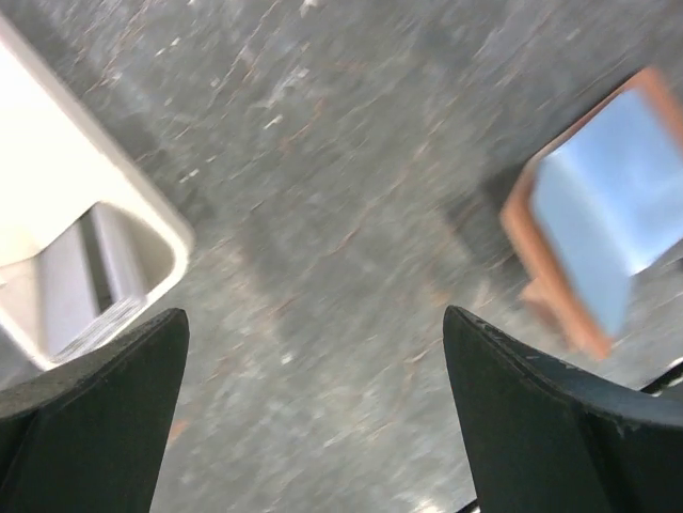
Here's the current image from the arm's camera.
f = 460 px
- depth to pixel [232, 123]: 278 mm.
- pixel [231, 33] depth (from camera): 271 mm.
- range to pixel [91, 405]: 82 mm.
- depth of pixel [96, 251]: 250 mm.
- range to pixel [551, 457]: 81 mm.
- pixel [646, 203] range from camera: 294 mm.
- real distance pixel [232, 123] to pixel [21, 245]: 144 mm.
